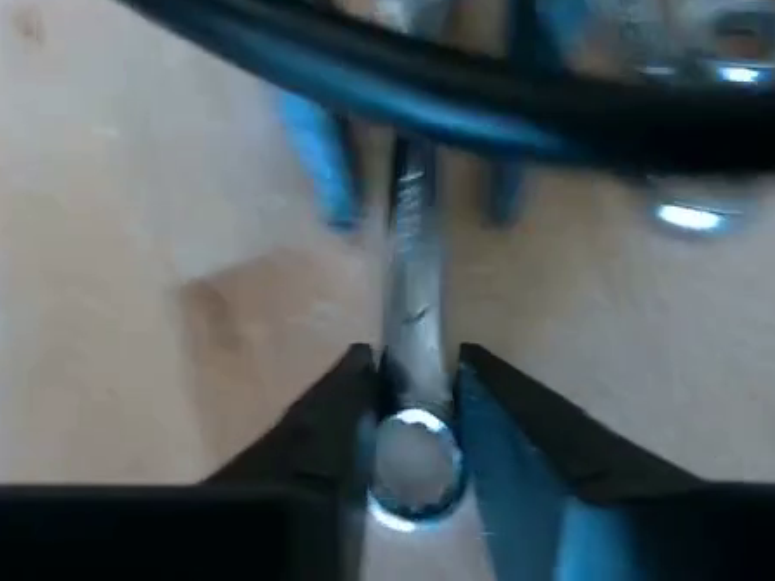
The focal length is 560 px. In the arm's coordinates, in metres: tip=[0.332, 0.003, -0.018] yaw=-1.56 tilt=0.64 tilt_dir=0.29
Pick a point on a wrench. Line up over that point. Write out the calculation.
Wrench: at (411, 332)
Spot straight below the gripper: (424, 371)
Offset right in the image ~ -0.001 m
Offset up in the image ~ 0.006 m
Image right, in the arm's axes = (cos(yaw), sin(yaw)) = (cos(-1.56), sin(-1.56)) = (0.011, -1.000)
Image up, in the arm's axes = (-sin(yaw), cos(yaw)) = (1.000, 0.011)
Move = offset right * image right + offset up * image up = -0.001 * (0.011, -1.000) + 0.006 * (1.000, 0.011) = (0.006, 0.001) m
Goal = tip + move = (0.332, 0.003) + (0.006, 0.001) = (0.338, 0.004) m
Length of the move = sqrt(0.006**2 + 0.001**2) = 0.006 m
Lined up to begin with (within 0.02 m)? 0.006 < 0.02, so yes
